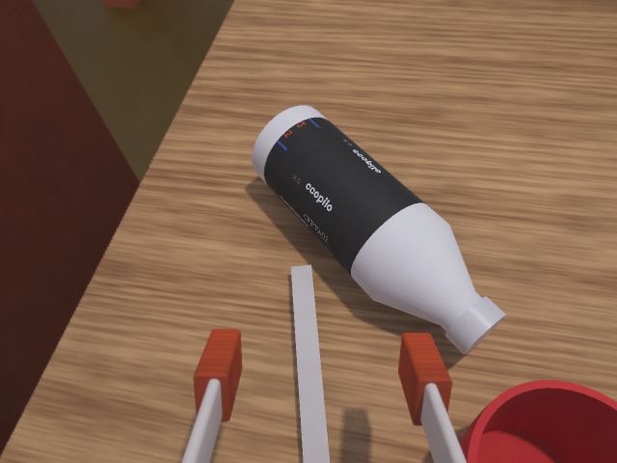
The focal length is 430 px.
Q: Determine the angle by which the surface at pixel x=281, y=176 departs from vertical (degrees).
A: 28
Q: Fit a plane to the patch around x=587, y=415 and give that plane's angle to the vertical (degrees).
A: 4
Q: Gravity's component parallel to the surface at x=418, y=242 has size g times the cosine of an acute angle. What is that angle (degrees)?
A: 64
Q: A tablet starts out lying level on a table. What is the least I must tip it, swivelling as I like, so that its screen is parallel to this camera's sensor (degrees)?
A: 33
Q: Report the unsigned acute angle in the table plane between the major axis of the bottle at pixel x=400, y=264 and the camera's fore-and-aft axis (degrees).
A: 32
